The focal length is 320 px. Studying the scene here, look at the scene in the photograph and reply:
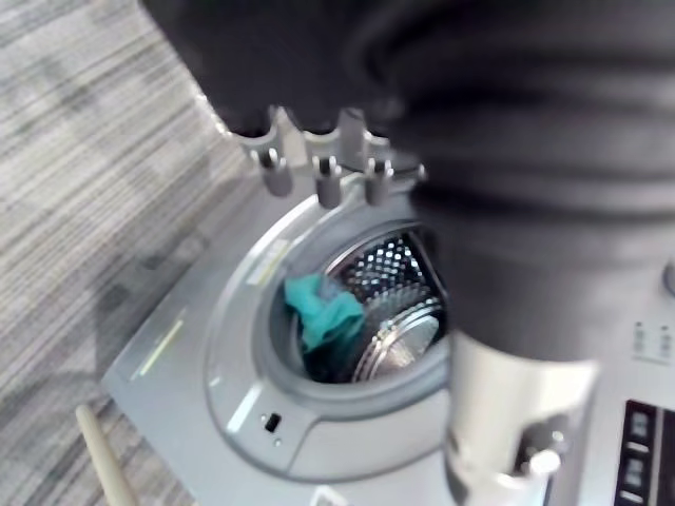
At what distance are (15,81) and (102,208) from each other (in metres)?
0.20

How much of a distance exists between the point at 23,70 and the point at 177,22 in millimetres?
630

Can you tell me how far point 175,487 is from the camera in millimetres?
660

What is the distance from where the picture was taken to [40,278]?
48.7 centimetres

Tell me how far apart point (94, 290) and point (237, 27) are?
63.2cm

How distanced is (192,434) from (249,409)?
0.245 ft

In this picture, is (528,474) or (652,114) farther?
(528,474)

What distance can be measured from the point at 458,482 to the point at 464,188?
72mm

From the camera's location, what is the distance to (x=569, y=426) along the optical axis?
6.2cm

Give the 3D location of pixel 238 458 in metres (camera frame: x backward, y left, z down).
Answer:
(-0.304, 0.103, 0.190)

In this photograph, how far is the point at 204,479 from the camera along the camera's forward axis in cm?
30.7

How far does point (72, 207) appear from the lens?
0.51m

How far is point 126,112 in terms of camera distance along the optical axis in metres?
0.56

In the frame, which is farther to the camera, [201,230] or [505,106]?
[201,230]

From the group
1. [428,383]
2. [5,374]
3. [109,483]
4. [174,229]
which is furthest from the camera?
[174,229]

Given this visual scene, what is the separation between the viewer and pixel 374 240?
0.53m

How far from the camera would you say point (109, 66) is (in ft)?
1.76

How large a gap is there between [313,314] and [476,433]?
38.4 centimetres

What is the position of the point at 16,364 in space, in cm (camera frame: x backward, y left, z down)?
(-47.1, 49.5, 15.8)

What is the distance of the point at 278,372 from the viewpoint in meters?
0.35

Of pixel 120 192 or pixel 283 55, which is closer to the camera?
pixel 283 55

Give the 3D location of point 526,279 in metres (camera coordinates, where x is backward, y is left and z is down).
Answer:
(-0.053, -0.030, 0.003)

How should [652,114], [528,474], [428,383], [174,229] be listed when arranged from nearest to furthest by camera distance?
[652,114] < [528,474] < [428,383] < [174,229]
